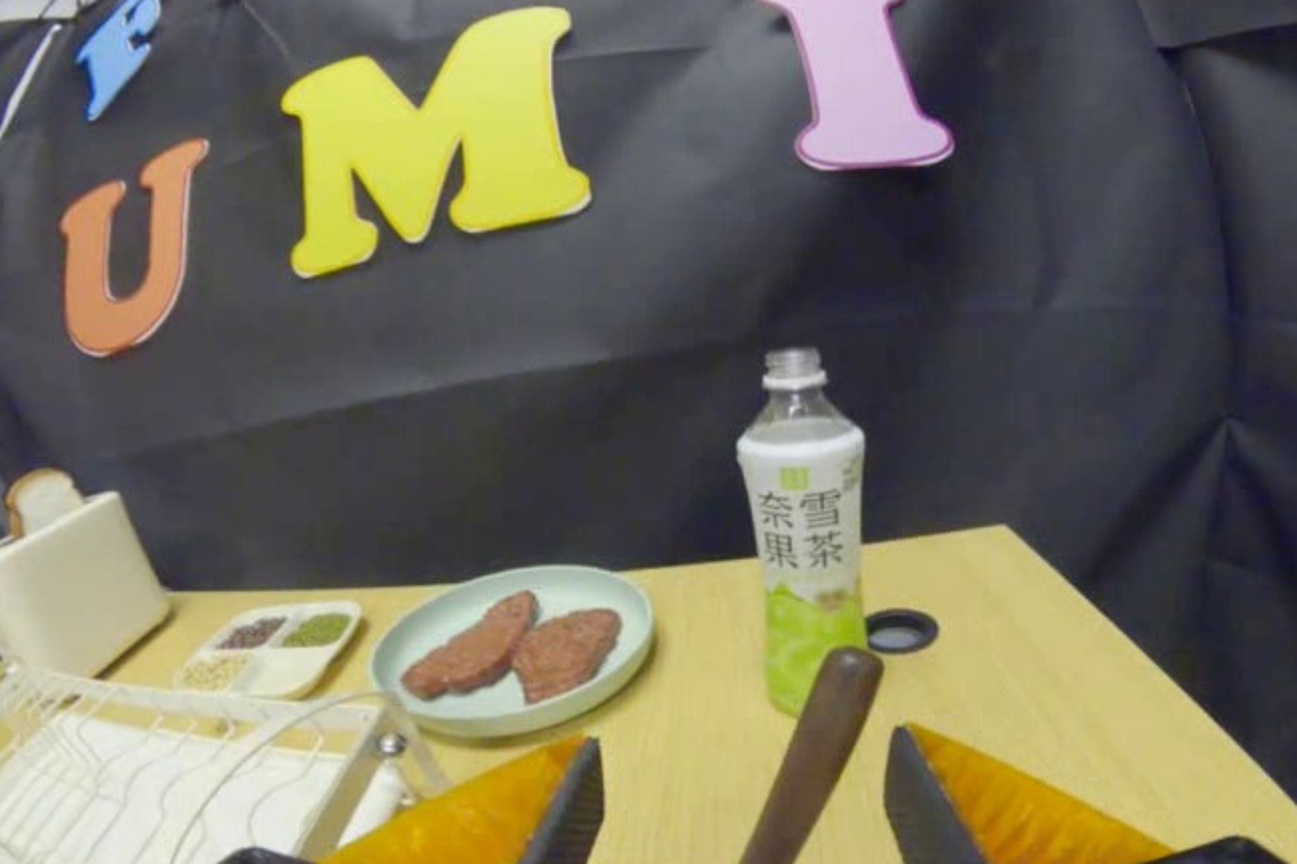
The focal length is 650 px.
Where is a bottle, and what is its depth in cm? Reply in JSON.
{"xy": [806, 534], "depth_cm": 28.5}
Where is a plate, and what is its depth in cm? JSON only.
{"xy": [516, 712], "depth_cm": 32.8}
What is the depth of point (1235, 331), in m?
0.543
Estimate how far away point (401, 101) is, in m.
0.480
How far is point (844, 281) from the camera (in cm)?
57.2
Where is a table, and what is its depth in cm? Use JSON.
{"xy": [1047, 694], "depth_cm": 34.1}
